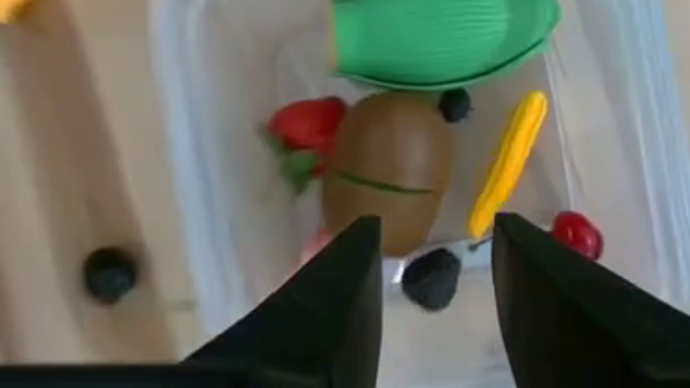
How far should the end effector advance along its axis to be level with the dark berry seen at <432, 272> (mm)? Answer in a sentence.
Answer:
For the fingertips to be even with the dark berry seen at <432, 272>, the arm must advance 117 mm.
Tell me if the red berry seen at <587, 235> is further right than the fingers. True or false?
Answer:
true
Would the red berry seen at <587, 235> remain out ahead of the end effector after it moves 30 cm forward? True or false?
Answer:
false
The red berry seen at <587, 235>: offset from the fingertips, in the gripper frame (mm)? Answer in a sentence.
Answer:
Using the gripper's own axes, the move from the fingertips to the red berry seen at <587, 235> is 71 mm right, 69 mm down and 120 mm forward.
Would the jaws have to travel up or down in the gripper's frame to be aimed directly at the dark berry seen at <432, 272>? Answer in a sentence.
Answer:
In gripper coordinates, pointing straight at the dark berry seen at <432, 272> requires the gripper to move down.
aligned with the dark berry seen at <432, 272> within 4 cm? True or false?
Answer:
false
